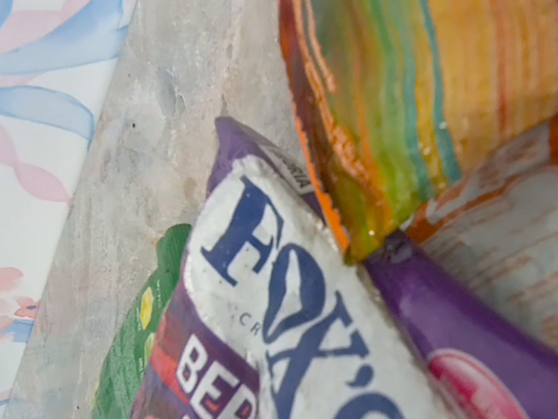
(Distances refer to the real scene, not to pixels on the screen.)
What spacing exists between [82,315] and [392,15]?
0.35 m

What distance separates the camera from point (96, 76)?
1.199ft

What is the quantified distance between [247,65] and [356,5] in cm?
13.3

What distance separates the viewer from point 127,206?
0.30m

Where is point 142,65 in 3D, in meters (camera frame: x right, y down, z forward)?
(-0.067, -0.065, 0.278)

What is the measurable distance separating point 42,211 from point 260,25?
12.52 inches

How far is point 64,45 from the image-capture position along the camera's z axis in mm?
342

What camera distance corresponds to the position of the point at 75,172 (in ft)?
1.40

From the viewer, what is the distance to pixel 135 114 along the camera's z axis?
288mm

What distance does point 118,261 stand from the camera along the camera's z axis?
312mm

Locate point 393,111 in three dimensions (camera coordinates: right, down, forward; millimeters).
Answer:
(16, -12, 73)

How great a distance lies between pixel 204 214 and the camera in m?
0.13

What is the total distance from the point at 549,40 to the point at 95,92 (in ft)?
1.16

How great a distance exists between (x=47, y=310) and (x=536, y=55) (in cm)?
45.2

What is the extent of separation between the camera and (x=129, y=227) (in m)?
0.30

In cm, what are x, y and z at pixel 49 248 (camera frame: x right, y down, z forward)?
(-20.2, 3.6, 48.3)

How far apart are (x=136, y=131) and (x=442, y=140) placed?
0.24 metres

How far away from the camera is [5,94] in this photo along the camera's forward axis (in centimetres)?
35.6
